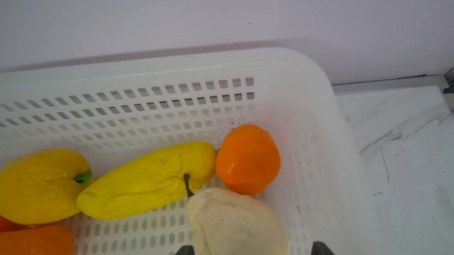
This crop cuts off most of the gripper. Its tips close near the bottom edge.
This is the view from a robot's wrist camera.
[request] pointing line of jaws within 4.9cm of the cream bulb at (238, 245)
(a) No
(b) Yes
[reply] (b)
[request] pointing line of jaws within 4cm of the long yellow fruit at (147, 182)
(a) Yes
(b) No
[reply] (b)
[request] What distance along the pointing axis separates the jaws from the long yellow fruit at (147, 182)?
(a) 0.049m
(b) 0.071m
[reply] (b)
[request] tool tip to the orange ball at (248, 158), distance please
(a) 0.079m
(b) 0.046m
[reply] (a)
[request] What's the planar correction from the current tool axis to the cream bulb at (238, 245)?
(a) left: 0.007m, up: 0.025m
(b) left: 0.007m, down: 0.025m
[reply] (b)
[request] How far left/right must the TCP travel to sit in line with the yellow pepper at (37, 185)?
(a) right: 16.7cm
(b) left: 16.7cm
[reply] (b)
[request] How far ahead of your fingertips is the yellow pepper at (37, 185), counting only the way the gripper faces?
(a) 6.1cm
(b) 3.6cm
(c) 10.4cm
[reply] (a)
